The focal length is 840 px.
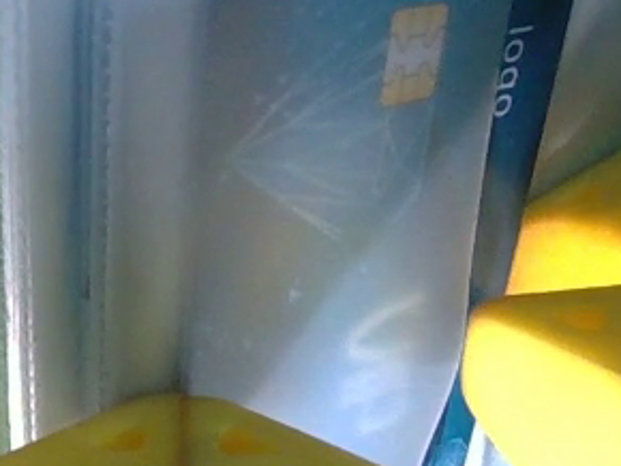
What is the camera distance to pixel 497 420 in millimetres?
111

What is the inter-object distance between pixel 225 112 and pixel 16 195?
0.84 inches

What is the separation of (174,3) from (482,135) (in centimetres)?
4.9

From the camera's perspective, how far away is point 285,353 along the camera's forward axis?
3.96 inches

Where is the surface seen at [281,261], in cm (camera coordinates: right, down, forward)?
(-0.3, 0.3, 9.4)

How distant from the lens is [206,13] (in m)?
0.073

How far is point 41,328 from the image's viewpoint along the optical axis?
8.0 centimetres

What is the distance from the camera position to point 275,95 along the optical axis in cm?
8.3

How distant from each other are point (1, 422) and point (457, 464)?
7.6cm

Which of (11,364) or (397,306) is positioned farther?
(397,306)

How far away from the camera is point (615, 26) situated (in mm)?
119

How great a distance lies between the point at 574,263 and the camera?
12.5cm

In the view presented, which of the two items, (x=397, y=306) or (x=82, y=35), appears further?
(x=397, y=306)

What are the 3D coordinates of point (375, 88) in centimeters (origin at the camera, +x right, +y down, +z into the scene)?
(0.7, -1.6, 9.1)

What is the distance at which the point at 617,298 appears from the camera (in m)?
0.102

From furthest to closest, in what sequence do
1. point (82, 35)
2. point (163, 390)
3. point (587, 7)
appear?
point (587, 7) > point (163, 390) > point (82, 35)
